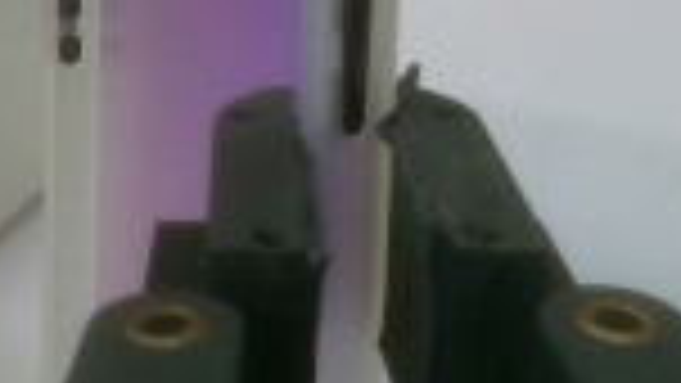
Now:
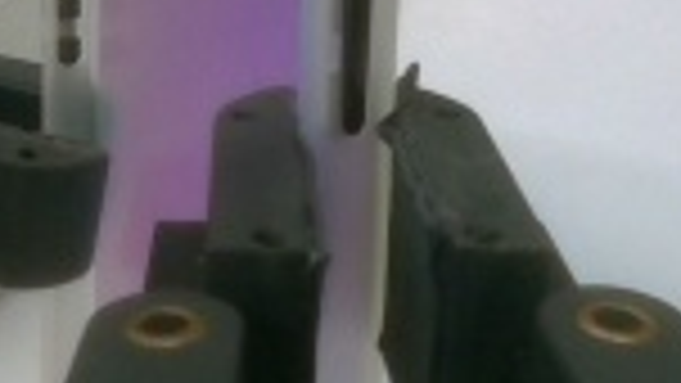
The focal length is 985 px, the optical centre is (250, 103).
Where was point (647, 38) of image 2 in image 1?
[595, 3]
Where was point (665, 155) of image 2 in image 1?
[608, 117]
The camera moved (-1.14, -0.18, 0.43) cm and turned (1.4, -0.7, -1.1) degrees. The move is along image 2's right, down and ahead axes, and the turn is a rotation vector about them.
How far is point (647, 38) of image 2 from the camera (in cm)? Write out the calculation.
Same point in image 1: (595, 3)
Lens distortion: small
With the camera's turn undone = (595, 3) rotated by (-1.4, 0.7, 1.1) degrees = (609, 34)
Disparity in x = 609 − 647 = -38 px
Pixels from centre = 609 − 250 = 359 px
Depth = (focal length × move right − pixels from centre × move ahead) / disparity = (985 × (-1.14) − 359 × 0.43) / (-38) = (-1122.9 − 154.37) / (-38) = -1277.27 / (-38) = 33.6 cm
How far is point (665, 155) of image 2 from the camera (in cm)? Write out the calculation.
Same point in image 1: (608, 117)
Lens distortion: small
With the camera's turn undone = (608, 117) rotated by (-1.4, 0.7, 1.1) degrees = (621, 148)
Disparity in x = 621 − 665 = -44 px
Pixels from centre = 621 − 250 = 371 px
Depth = (focal length × move right − pixels from centre × move ahead) / disparity = (985 × (-1.14) − 371 × 0.43) / (-44) = (-1122.9 − 159.53) / (-44) = -1282.43 / (-44) = 29.1 cm
